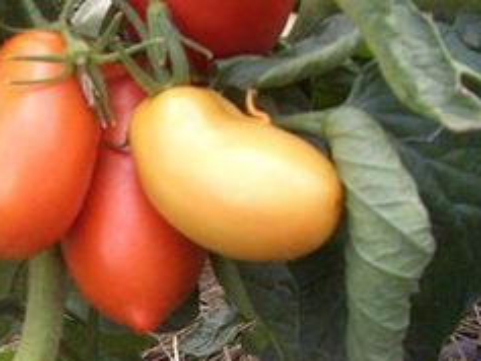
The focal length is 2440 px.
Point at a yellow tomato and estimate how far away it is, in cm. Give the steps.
Pixel: (234, 177)
Edge pixels: (132, 118), (333, 232)
Span in pixels = sqrt((333 - 132)^2 + (232 - 118)^2) = 231 px
Physical span: about 6.2 cm
Depth = focal length * physical span / span in pixels = 2440 * 6.2 / 231 = 65.5 cm
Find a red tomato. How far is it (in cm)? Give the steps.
Pixel: (128, 236)
Edge pixels: (110, 84), (143, 331)
Span in pixels = sqrt((143 - 110)^2 + (331 - 84)^2) = 249 px
Physical span: about 7.1 cm
Depth = focal length * physical span / span in pixels = 2440 * 7.1 / 249 = 69.6 cm
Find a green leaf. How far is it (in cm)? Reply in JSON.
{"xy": [370, 331], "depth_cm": 66.8}
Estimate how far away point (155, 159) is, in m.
0.666
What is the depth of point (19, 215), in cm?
68.3
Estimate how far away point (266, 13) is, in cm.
69.2
